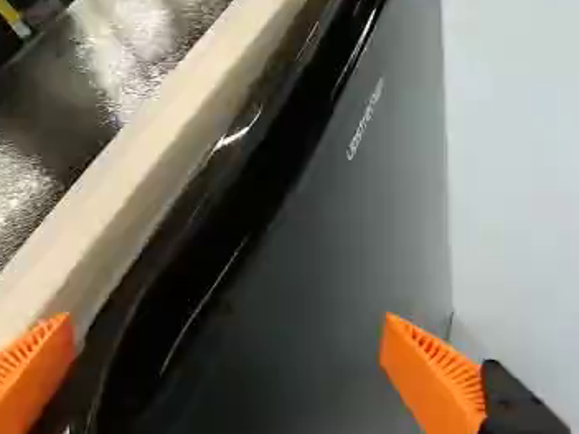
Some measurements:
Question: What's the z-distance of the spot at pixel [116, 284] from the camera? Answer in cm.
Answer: About 15.6 cm.

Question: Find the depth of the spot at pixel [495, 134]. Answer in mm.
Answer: It's 1199 mm away.

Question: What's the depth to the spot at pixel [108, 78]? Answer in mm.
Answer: I'd say 281 mm.

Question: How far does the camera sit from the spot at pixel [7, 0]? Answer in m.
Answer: About 3.506 m from the camera.

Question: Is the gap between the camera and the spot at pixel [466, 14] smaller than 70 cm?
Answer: no

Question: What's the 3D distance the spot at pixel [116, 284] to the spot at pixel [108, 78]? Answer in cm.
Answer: Close to 19.2 cm.

